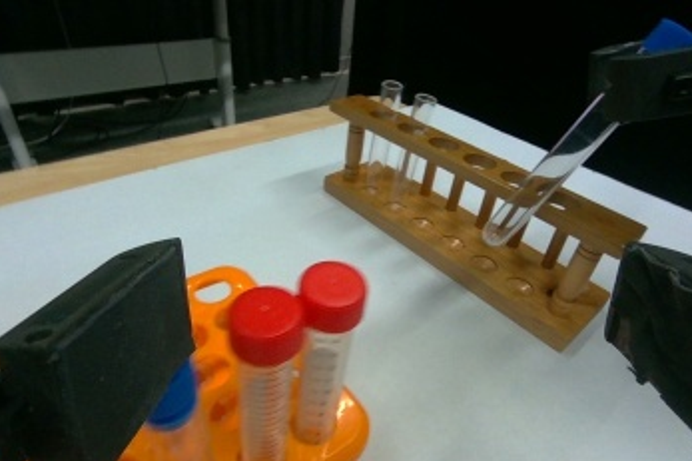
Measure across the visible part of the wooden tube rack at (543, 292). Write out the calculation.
Actual size ≈ 8.9 cm
Opposite edges: (440, 268), (493, 156)
Size in the image = √((493 - 440)² + (268 - 156)²) = 124 px
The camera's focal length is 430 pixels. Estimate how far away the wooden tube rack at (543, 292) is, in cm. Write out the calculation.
Distance from the camera = focal length · actual size / size in the image = 430 · 8.9 / 124 = 30.9 cm
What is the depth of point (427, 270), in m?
0.328
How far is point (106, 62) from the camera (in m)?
1.475
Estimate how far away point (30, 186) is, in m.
0.394
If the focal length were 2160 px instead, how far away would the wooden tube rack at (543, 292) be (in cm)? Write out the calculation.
Distance from the camera = focal length · actual size / size in the image = 2160 · 8.9 / 124 = 155.0 cm
